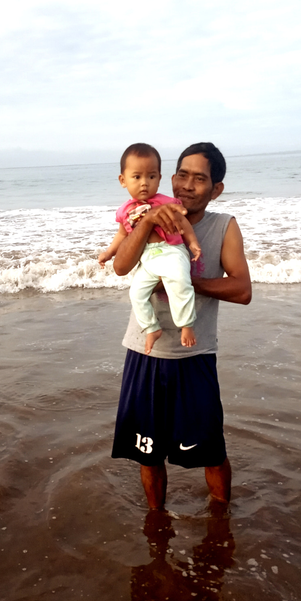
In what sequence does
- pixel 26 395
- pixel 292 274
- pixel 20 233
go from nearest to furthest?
pixel 26 395 < pixel 292 274 < pixel 20 233

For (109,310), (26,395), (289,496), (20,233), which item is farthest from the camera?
(20,233)

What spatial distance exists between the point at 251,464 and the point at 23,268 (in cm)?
692

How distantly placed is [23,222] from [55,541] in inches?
624

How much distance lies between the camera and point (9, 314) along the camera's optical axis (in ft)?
24.1

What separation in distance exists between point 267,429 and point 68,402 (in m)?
1.74

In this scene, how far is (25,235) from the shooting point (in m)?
14.4

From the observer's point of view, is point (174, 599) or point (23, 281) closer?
point (174, 599)

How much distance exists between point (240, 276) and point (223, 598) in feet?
5.19

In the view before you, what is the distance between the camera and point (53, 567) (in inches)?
103

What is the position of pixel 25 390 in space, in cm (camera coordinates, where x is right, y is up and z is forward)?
(-115, -83, 476)

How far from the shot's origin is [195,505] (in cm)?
313

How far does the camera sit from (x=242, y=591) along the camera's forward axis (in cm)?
241

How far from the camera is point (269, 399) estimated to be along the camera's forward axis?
4.45 m

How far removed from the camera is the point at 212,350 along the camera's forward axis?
2779 millimetres

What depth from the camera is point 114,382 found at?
4.90 m

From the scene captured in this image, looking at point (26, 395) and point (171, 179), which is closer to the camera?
point (171, 179)

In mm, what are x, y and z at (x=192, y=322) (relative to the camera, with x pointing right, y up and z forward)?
(201, -105, 2495)

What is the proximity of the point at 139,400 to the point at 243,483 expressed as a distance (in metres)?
1.09

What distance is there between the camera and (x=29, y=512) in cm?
305

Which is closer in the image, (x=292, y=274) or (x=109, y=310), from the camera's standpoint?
(x=109, y=310)

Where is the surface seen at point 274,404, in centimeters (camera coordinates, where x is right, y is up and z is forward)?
(106, -89, 435)

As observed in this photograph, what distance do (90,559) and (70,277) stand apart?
674cm
